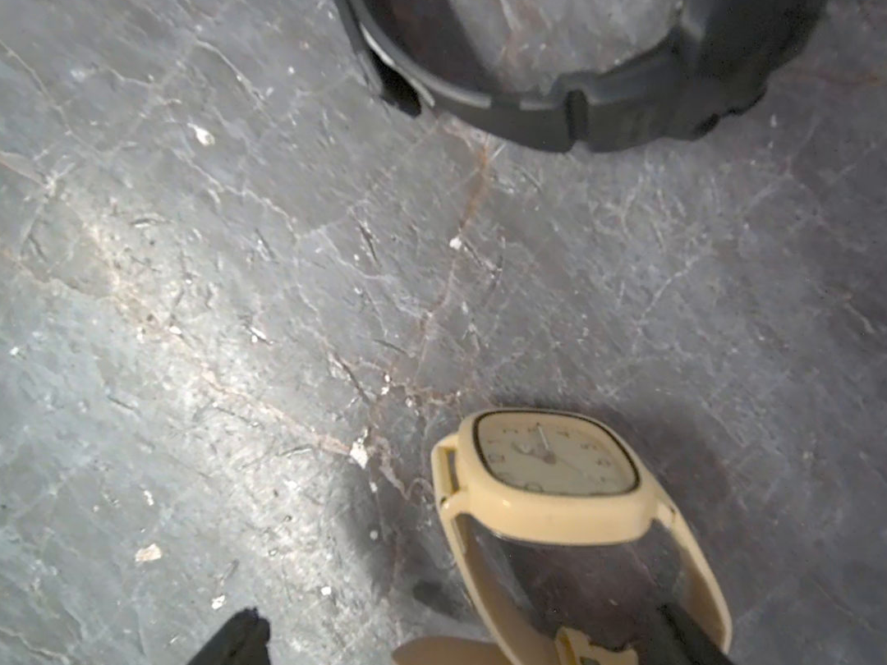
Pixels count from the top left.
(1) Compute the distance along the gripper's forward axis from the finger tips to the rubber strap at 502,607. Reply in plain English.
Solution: The along-axis distance from the fingertips to the rubber strap at 502,607 works out to 1.2 centimetres.
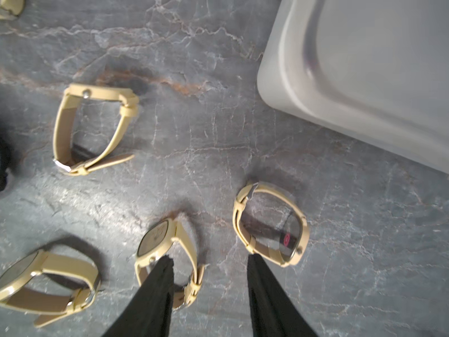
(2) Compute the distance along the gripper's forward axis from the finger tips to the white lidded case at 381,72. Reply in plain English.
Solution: The along-axis distance from the fingertips to the white lidded case at 381,72 works out to 1.9 centimetres.
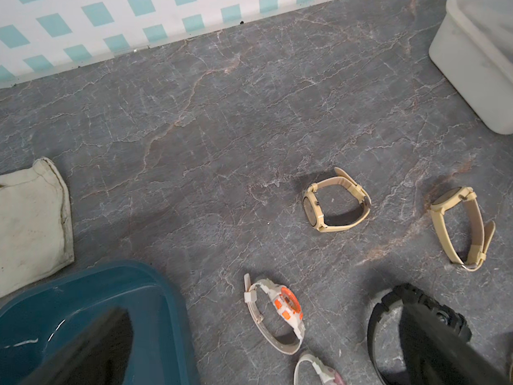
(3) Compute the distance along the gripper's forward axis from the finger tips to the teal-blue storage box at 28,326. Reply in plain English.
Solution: The along-axis distance from the fingertips to the teal-blue storage box at 28,326 works out to 10.2 centimetres.
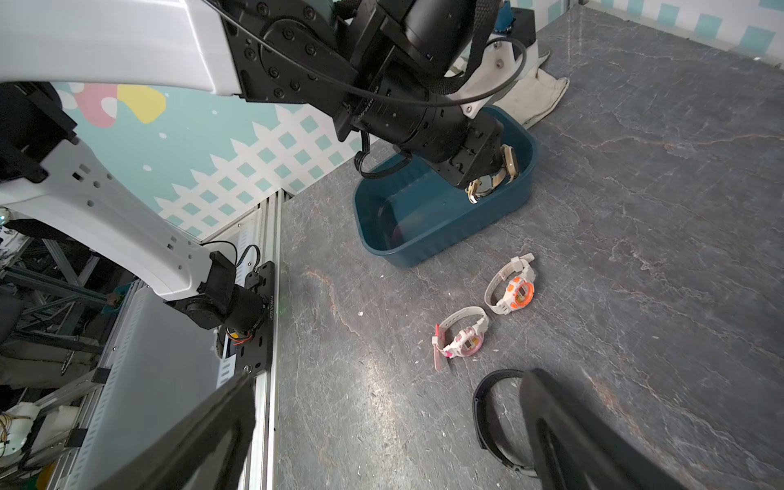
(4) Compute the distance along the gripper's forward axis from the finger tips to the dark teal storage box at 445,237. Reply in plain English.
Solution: The along-axis distance from the fingertips to the dark teal storage box at 445,237 works out to 25.2 centimetres.
